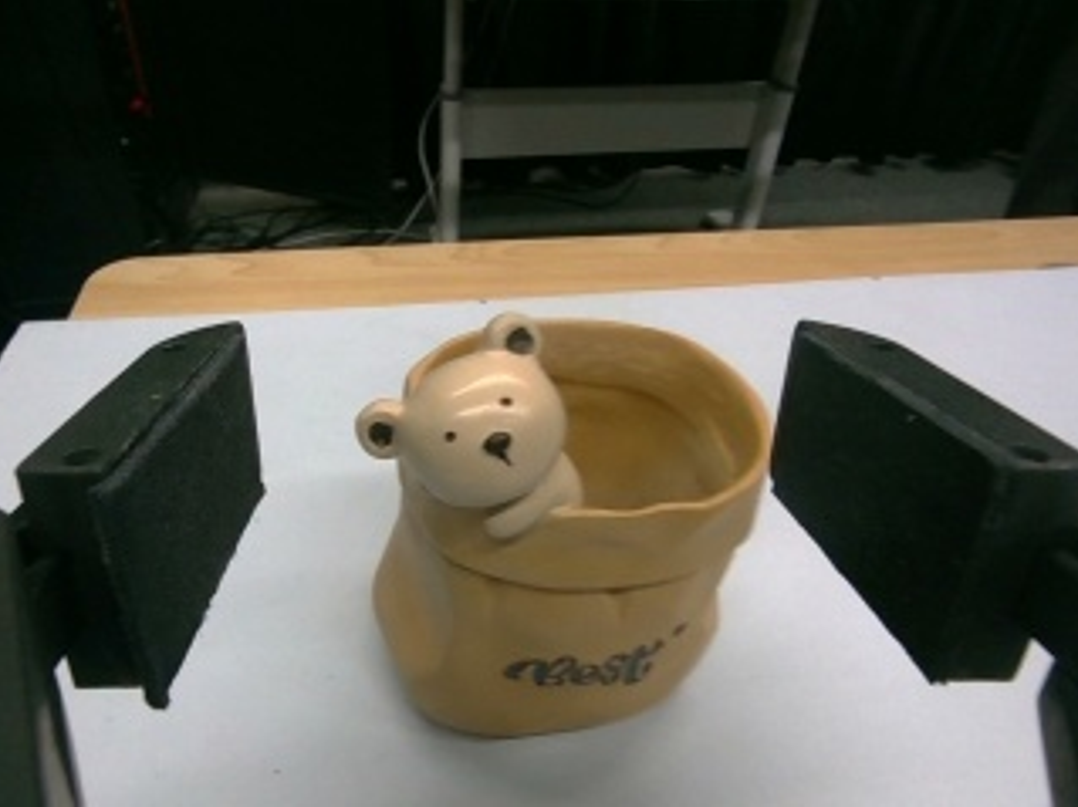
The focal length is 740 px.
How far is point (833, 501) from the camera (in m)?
0.10
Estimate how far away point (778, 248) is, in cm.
44.0
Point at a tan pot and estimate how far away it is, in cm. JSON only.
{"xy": [549, 629], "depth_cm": 15.0}
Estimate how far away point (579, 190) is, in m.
2.12
